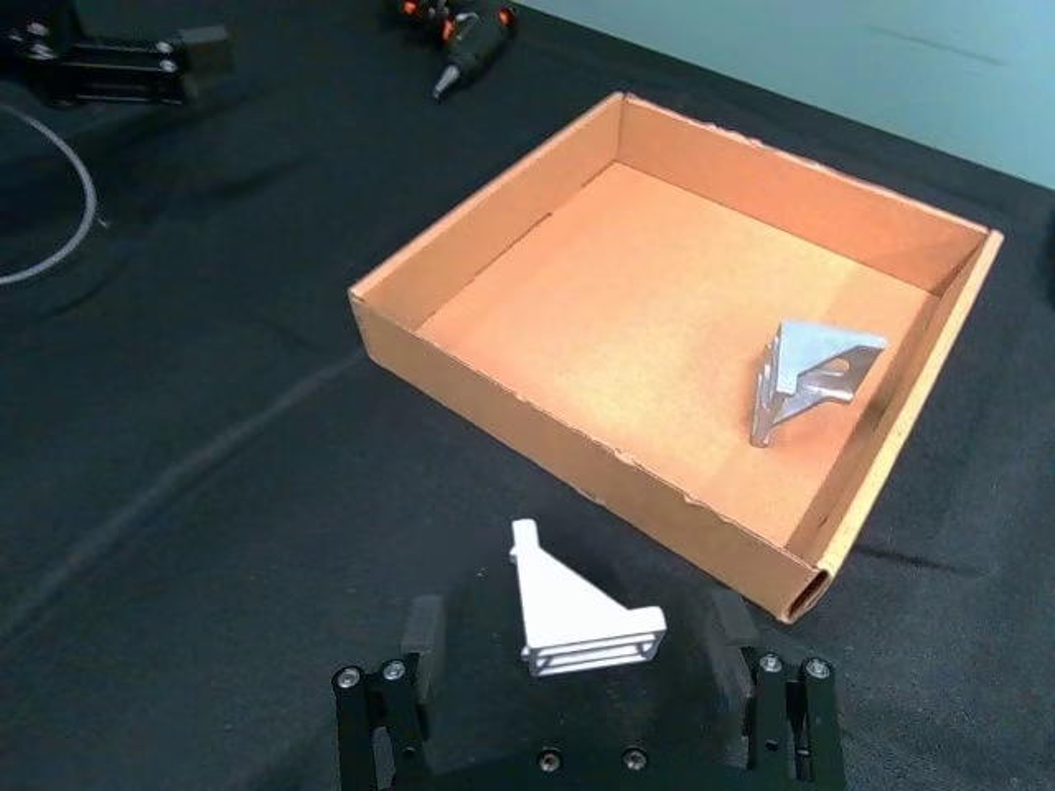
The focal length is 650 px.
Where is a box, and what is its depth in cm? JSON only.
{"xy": [590, 308], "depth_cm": 30.7}
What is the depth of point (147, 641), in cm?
21.3
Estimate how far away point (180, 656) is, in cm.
21.0
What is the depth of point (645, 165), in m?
0.372
